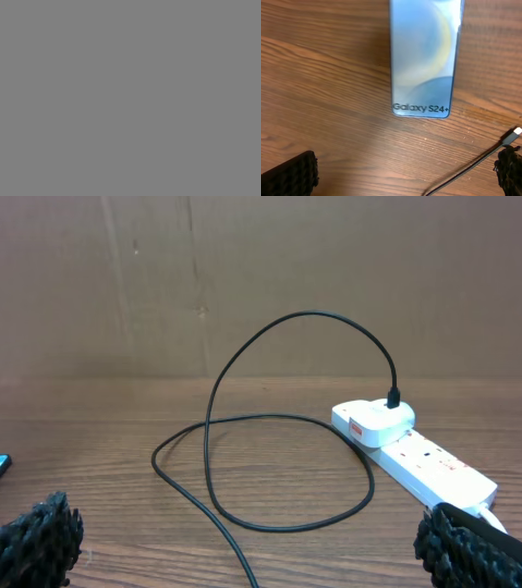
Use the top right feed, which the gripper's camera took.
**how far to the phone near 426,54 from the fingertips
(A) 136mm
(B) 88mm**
A

